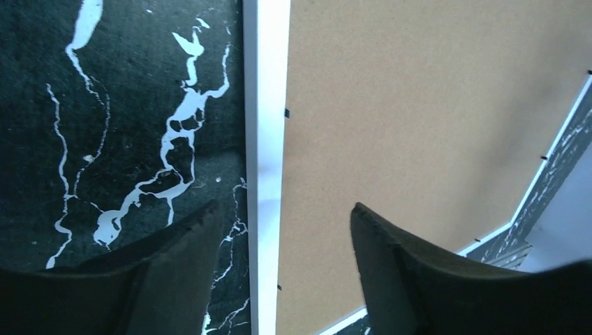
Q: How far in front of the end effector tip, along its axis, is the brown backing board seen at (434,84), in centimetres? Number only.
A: 9.9
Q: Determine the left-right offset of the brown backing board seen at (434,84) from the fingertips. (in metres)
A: 0.103 right
